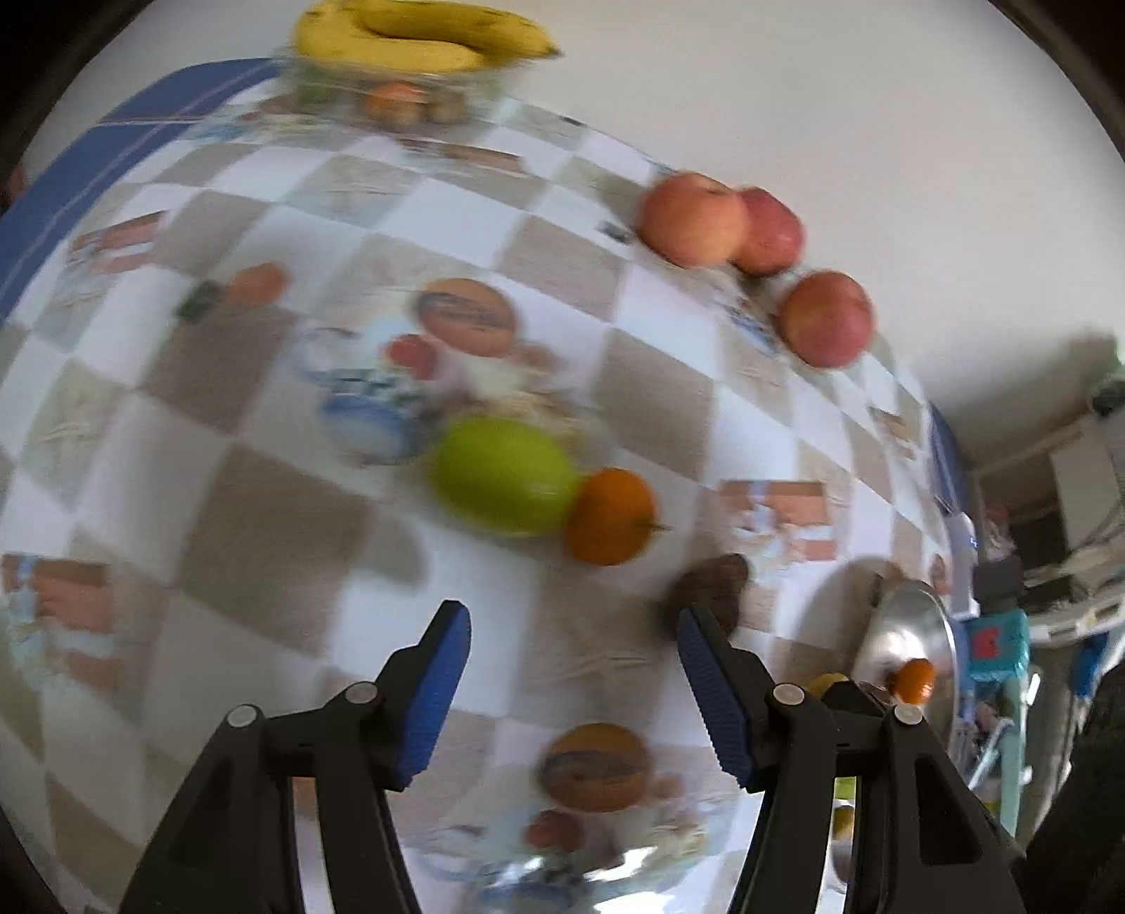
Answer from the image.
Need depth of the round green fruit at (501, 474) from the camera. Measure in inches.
5.2 in.
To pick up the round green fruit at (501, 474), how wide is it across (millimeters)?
47 mm.
